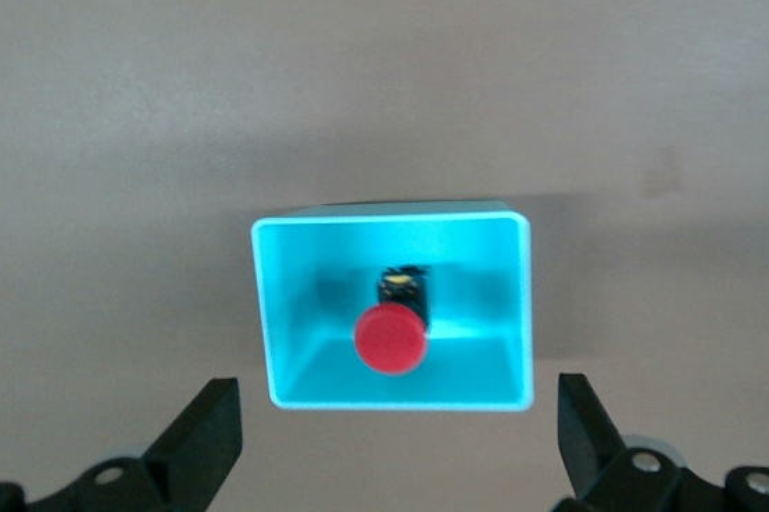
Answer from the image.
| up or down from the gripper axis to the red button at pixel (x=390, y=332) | down |
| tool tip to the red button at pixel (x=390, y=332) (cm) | 11.1 |
